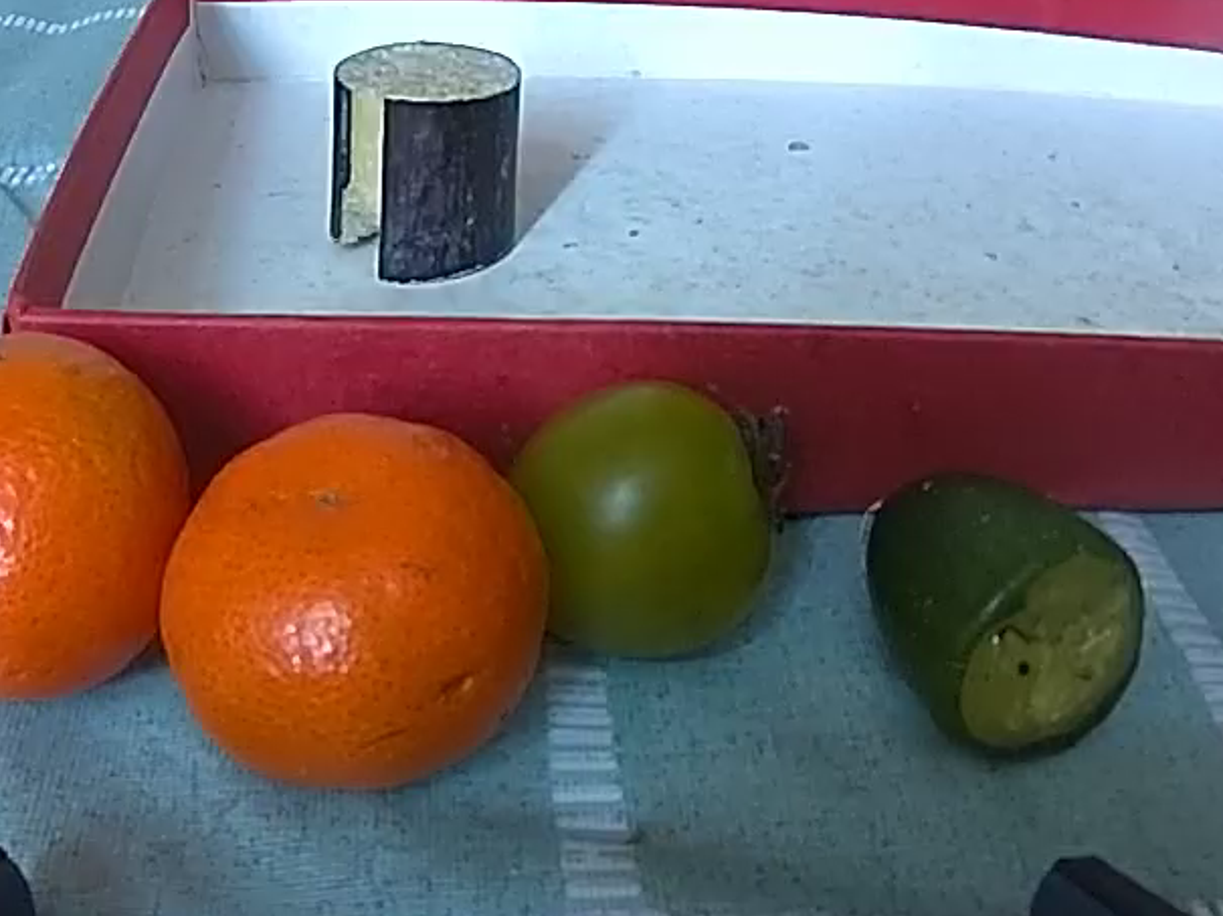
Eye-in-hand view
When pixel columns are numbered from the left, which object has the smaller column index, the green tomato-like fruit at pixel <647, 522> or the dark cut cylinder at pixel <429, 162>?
the dark cut cylinder
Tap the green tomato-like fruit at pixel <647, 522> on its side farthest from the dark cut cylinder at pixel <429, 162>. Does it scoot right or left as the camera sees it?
left
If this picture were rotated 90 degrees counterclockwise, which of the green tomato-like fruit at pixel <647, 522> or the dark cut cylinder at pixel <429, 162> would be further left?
the dark cut cylinder
